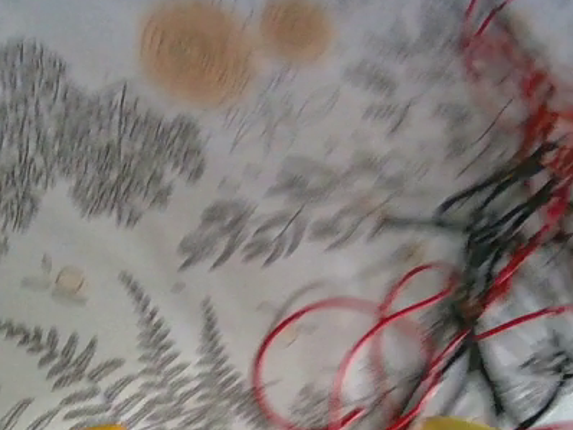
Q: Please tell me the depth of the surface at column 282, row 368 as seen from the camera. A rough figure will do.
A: around 190 millimetres
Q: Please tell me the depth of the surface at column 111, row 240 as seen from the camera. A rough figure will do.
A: around 176 millimetres
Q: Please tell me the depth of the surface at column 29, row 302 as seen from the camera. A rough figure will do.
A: around 163 millimetres
